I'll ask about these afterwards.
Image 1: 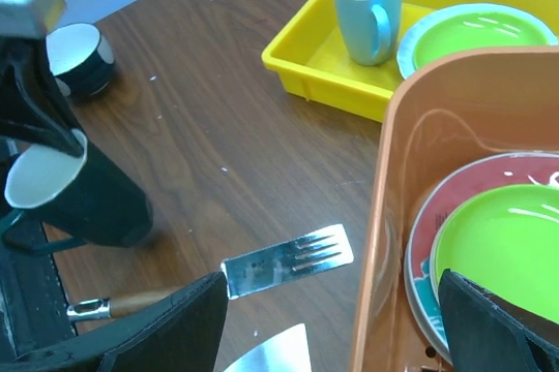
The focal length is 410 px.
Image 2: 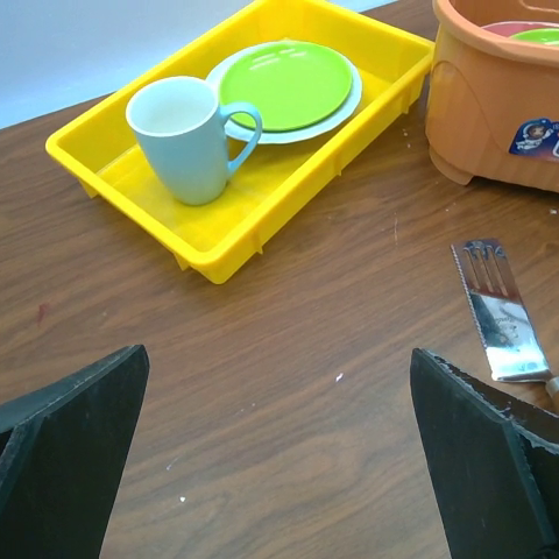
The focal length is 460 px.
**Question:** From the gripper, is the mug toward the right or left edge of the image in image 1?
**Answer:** Right.

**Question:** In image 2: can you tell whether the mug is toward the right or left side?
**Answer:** Left.

